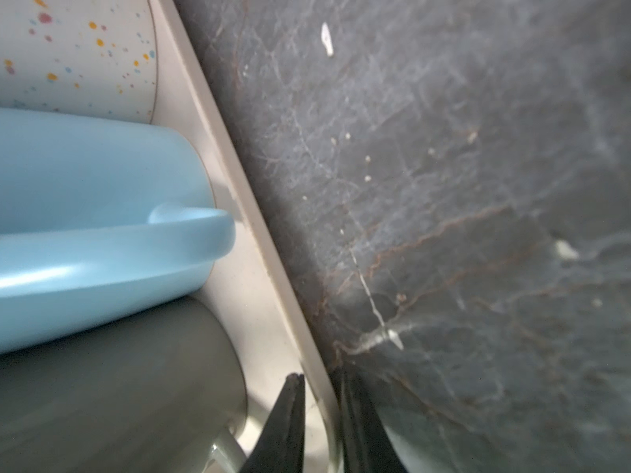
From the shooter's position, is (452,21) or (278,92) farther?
(278,92)

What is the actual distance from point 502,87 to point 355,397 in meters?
0.084

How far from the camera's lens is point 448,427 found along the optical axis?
0.077m

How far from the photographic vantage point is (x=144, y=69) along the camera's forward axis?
12.2 centimetres

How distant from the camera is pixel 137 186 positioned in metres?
0.099

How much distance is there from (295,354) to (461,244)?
2.79 inches

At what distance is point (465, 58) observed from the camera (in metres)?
0.061

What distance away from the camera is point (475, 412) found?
7.3 cm

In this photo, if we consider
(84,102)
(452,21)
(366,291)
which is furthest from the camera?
(84,102)

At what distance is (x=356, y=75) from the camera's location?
0.077 meters

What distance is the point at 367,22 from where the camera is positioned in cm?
7.3

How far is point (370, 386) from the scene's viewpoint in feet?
0.299

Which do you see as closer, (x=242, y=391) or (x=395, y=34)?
(x=395, y=34)

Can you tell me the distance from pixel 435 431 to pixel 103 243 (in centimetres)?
10.4

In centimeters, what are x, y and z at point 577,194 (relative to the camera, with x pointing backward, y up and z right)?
(-5.4, 0.8, 5.5)

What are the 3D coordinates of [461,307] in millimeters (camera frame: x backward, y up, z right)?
(-71, -18, 40)

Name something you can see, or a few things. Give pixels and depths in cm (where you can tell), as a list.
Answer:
- grey mug [96, 389]
- speckled mug [54, 53]: 10.2 cm

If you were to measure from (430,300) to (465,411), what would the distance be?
31mm
